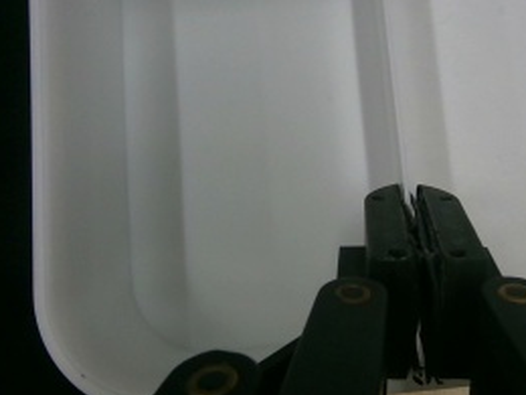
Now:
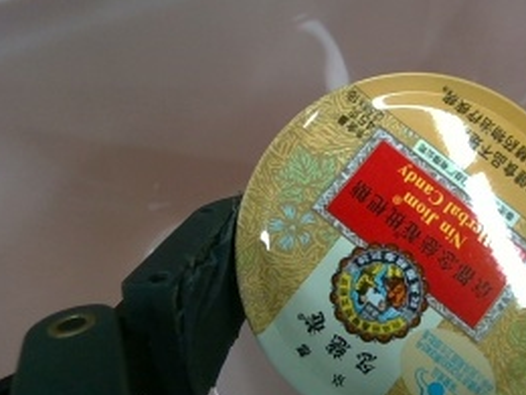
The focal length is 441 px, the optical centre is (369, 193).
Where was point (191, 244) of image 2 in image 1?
on the gripper
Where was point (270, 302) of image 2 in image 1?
out of view
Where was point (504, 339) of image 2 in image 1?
out of view
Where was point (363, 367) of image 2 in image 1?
out of view
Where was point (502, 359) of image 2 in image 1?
out of view
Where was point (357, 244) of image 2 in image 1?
out of view
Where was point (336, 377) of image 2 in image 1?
out of view
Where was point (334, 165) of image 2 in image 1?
out of view
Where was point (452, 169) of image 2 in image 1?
out of view
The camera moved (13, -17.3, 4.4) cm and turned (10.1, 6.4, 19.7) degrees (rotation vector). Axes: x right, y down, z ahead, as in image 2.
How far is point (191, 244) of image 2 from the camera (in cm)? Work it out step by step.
Same point in image 1: it moves with the camera, so can't triangulate
Depth ≈ 7.3 cm
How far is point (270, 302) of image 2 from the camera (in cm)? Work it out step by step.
Same point in image 1: out of view, so can't triangulate
Depth ≈ 7.7 cm
